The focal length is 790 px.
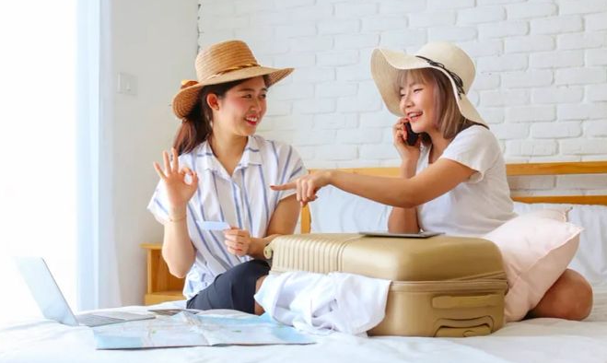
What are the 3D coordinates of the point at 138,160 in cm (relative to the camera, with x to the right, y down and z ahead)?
(-68, -9, 326)

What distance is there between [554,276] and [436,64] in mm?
580

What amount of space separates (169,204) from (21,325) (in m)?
0.46

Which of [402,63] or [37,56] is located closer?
[402,63]

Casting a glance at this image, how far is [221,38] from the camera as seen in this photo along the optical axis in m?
3.64

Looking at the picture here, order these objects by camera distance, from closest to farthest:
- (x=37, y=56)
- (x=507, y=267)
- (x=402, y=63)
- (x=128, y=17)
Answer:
(x=507, y=267) < (x=402, y=63) < (x=37, y=56) < (x=128, y=17)

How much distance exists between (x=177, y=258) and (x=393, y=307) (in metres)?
0.72

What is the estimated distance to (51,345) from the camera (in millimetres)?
1314

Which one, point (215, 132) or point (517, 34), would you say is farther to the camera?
point (517, 34)

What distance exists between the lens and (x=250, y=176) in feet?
6.64

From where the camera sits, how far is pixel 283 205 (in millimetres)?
2031

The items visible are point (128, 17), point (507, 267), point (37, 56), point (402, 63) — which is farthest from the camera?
point (128, 17)

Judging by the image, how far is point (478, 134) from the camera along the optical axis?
1814mm

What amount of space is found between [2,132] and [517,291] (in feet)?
5.79

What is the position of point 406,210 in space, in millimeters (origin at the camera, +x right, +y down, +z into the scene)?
(255, 72, 1953)

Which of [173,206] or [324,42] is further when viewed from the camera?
[324,42]

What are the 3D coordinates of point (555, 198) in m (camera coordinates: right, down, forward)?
(0.95, 0.06, 2.98)

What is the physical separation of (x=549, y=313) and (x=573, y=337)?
304 millimetres

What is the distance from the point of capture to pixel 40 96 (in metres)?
2.74

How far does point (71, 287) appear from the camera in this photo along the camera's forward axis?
2836 mm

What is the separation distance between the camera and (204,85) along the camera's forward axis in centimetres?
203

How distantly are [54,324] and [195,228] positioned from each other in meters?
0.53

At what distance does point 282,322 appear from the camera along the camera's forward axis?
1.54 m
